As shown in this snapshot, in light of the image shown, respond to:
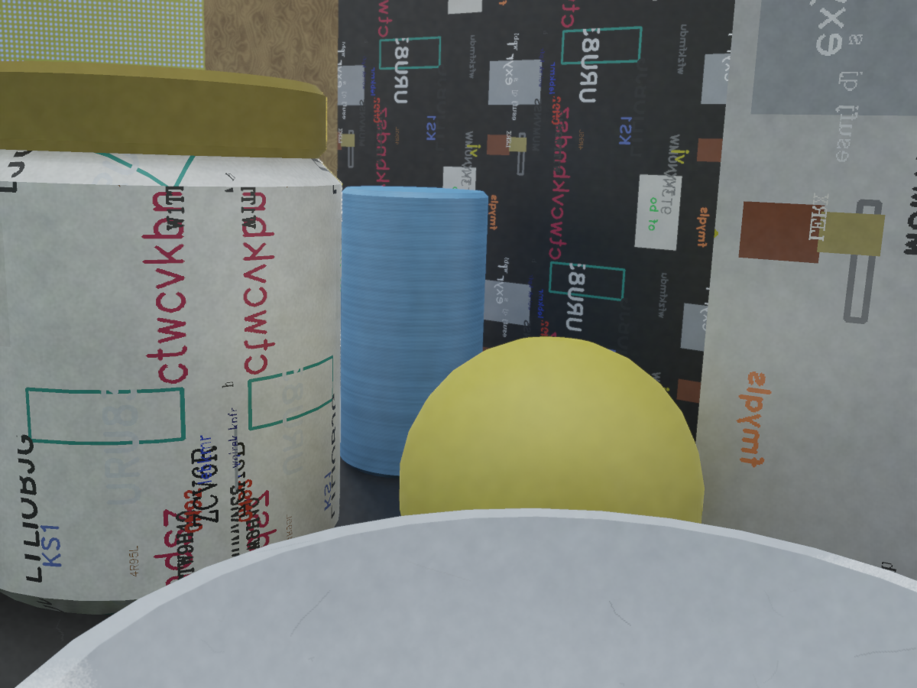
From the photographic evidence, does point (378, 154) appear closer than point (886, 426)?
No

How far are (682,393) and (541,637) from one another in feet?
0.523

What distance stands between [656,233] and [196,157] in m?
0.149

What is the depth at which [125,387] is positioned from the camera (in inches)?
6.31

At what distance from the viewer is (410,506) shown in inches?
6.25

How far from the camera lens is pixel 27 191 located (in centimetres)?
15.3

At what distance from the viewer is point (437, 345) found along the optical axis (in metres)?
0.245

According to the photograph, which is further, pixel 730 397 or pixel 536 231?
pixel 536 231

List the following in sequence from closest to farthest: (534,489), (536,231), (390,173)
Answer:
(534,489)
(536,231)
(390,173)

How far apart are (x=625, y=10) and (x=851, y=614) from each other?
199 mm

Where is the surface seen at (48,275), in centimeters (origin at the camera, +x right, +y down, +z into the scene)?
(-7.0, -1.2, 15.5)

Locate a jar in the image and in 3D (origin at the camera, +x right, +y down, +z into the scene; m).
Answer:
[162,326], at (-0.052, -0.003, 0.160)

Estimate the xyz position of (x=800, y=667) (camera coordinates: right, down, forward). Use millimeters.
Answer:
(43, 41, 114)

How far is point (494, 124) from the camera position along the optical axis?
0.959ft

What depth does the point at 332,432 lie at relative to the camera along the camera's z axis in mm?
197

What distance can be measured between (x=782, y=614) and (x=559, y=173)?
187 mm

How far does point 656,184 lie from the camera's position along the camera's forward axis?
0.872 feet

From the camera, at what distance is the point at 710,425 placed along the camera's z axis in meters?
0.171
